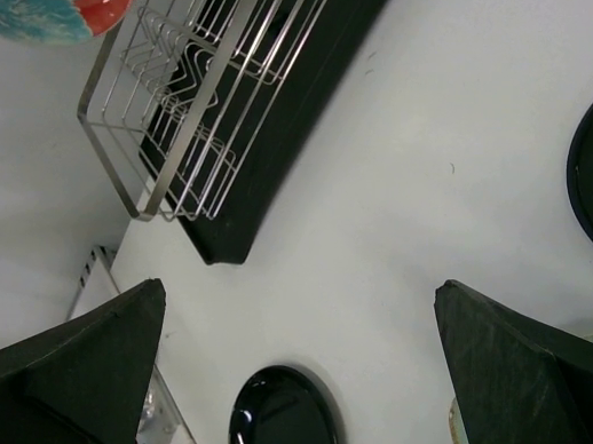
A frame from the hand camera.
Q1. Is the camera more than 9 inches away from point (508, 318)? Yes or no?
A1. No.

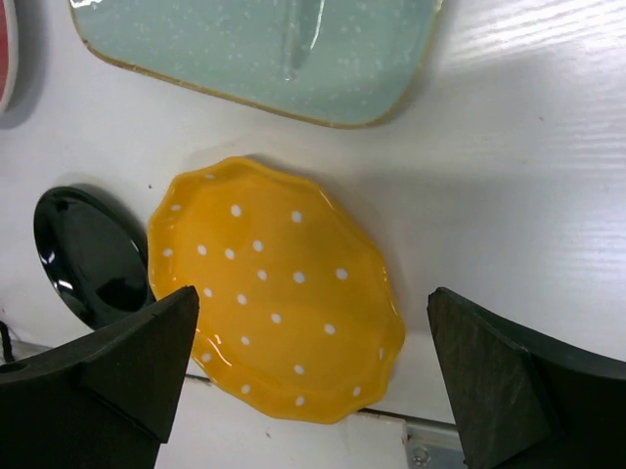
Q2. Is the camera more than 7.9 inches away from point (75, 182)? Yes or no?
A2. Yes.

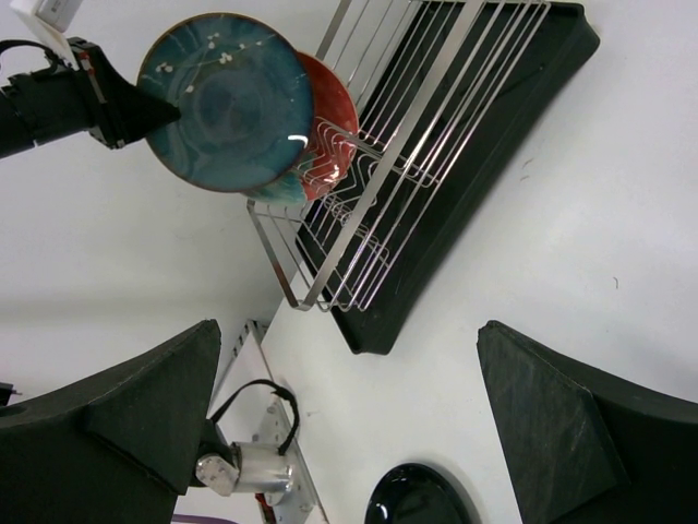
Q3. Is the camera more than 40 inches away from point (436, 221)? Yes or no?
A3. No.

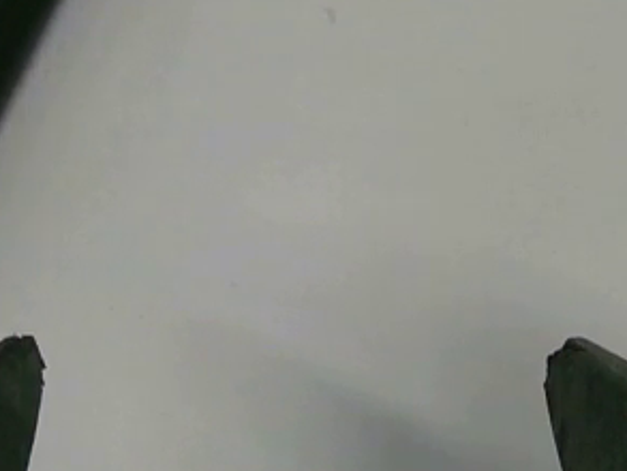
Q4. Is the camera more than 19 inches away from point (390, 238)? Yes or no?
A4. No.

